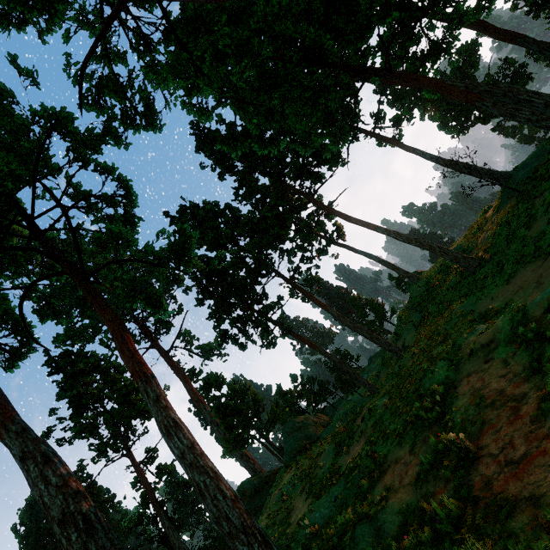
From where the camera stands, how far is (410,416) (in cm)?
1182

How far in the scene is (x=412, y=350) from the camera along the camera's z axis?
66.5 feet

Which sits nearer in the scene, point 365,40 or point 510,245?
point 365,40

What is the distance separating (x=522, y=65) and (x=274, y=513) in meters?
67.5

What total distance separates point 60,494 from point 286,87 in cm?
1520

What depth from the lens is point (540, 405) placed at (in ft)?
19.2

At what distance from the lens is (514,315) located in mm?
9594

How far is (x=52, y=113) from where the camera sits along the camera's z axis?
11.0 meters

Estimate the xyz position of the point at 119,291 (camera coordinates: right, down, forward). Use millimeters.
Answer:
(-7002, 756, 12414)

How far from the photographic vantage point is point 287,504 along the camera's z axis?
17672mm

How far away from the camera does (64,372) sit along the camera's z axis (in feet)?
104

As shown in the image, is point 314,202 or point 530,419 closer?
point 530,419

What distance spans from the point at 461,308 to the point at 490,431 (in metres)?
13.6

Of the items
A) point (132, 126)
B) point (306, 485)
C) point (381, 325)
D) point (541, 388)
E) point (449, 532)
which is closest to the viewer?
point (449, 532)

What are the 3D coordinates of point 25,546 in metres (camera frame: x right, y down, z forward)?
(-54.87, 59.78, 60.44)

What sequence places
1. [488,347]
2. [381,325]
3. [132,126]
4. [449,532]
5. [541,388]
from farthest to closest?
[381,325]
[132,126]
[488,347]
[541,388]
[449,532]

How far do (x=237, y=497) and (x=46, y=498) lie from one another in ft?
19.1

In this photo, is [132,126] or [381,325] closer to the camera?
[132,126]

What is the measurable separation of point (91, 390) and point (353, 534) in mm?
28211

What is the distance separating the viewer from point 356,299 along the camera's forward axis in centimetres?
5234

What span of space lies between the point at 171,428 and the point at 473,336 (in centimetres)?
1260

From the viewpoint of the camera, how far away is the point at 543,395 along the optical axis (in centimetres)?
601

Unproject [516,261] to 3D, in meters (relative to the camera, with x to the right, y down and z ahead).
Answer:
(13.50, -0.75, 15.40)
